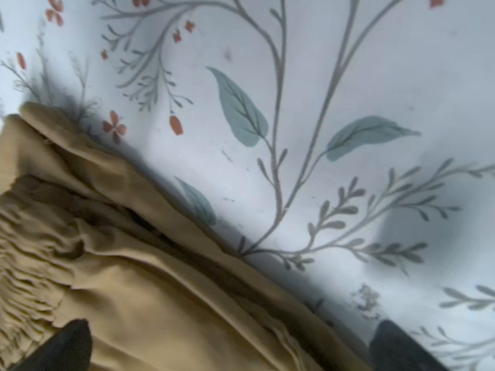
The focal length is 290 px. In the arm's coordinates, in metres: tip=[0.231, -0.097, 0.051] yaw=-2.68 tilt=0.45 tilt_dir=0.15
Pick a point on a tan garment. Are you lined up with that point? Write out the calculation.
Tan garment: pixel (201, 365)
Going straight down, the gripper lands at: (263, 270)
Error right in the picture ≈ -0.018 m
Error up in the picture ≈ -0.034 m
Picture right, in the arm's axes = (cos(yaw), sin(yaw)) = (cos(-2.68), sin(-2.68)) = (-0.895, -0.445)
Picture up, in the arm's axes = (-sin(yaw), cos(yaw)) = (0.445, -0.895)
Move = error right × picture right + error up × picture up = -0.018 × (-0.895, -0.445) + (-0.034) × (0.445, -0.895) = (0.001, 0.038) m
New position = tip + move = (0.231, -0.097) + (0.001, 0.038) = (0.232, -0.059) m
Length of the move = √(0.001² + 0.038²) = 0.038 m
Lined up (within 0.02 m)? 0.038 ≥ 0.02, so no
